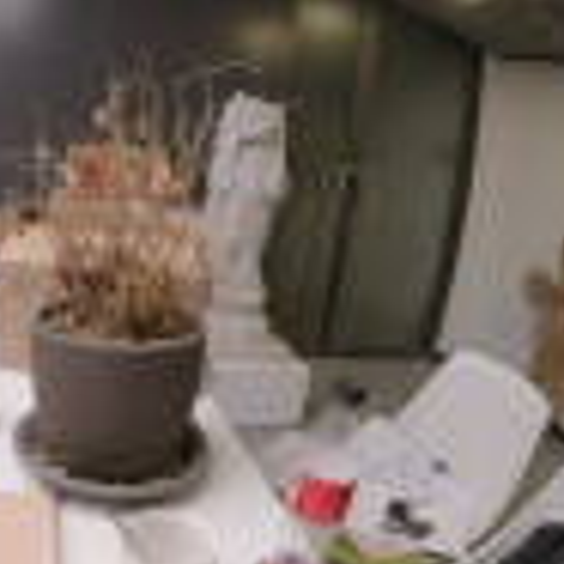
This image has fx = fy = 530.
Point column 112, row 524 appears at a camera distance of 0.54 m.
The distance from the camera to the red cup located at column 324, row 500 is 0.44 m.
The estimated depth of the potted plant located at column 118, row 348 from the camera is 0.55 m.
